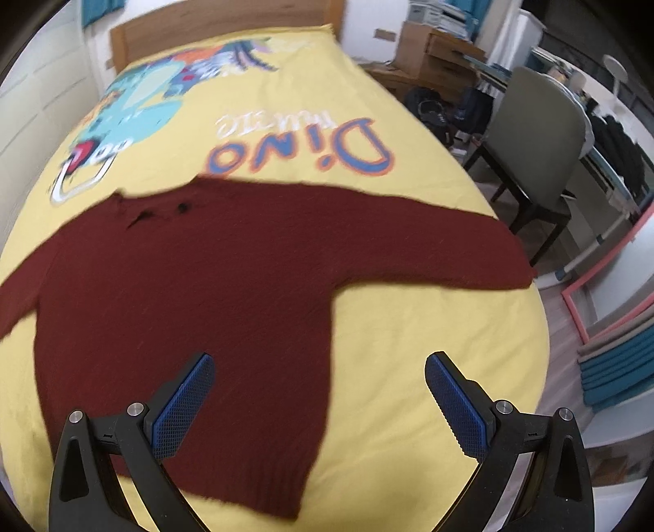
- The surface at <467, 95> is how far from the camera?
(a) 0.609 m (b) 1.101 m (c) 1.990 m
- (b) 1.101 m
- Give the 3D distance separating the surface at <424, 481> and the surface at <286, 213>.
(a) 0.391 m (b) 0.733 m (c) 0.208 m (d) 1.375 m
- (a) 0.391 m
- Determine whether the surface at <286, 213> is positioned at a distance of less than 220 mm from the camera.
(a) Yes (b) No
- (b) No
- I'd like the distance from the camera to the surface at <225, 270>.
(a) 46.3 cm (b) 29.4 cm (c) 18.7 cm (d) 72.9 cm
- (b) 29.4 cm
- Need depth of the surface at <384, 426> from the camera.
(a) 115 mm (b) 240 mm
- (b) 240 mm
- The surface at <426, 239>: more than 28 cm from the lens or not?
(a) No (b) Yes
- (b) Yes
